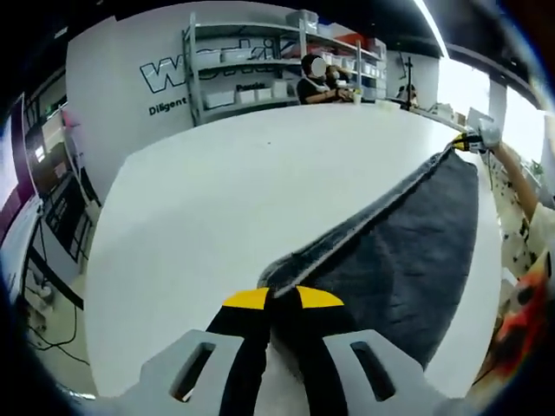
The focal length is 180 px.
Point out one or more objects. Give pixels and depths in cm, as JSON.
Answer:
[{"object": "big white desk", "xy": [259, 183], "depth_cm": 31.2}, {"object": "dark grey towel", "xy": [408, 243], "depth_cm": 17.7}, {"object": "white worktop", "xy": [244, 190], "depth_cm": 29.8}]

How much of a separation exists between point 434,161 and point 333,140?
0.31m

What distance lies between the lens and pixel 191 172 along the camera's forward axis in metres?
0.38

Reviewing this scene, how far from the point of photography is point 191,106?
2009 millimetres

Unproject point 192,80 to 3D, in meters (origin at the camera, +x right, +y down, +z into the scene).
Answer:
(-1.125, -1.641, 1.740)

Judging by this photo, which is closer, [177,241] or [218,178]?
[177,241]

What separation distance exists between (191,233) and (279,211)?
0.12m

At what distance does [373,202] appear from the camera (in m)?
0.24

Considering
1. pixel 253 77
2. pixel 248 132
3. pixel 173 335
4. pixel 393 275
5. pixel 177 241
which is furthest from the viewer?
pixel 253 77

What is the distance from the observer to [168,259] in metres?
0.19

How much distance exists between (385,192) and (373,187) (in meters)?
0.02

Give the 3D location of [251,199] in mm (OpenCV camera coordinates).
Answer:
(-43, -12, 276)

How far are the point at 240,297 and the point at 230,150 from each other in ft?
1.44

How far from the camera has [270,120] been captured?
2.456 ft

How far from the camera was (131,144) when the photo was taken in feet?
5.53

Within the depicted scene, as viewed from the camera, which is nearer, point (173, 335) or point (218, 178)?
point (173, 335)

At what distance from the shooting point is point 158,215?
0.853 ft

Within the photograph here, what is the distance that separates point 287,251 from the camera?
0.20 m
